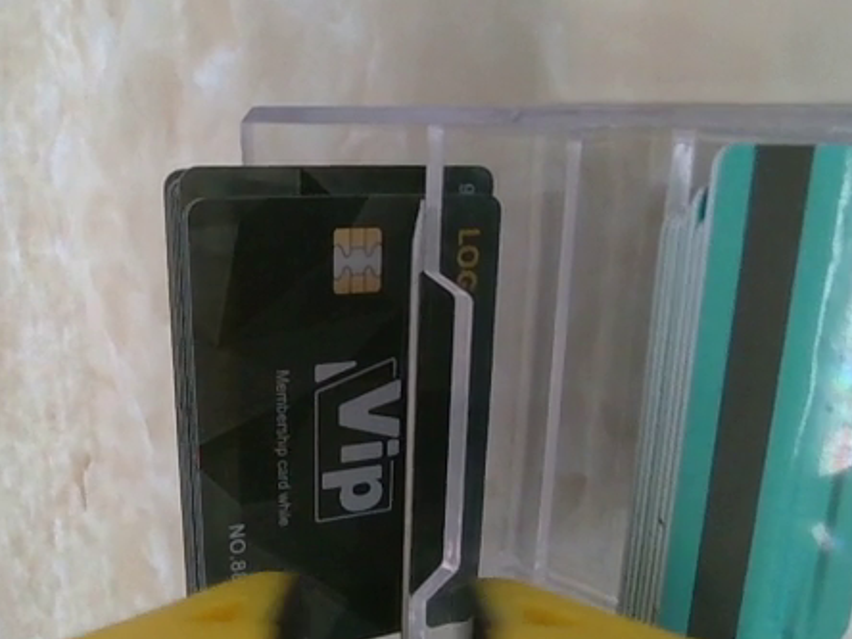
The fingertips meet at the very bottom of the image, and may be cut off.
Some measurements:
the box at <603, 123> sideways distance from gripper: 4.3 cm to the right
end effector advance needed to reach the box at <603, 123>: 8.3 cm
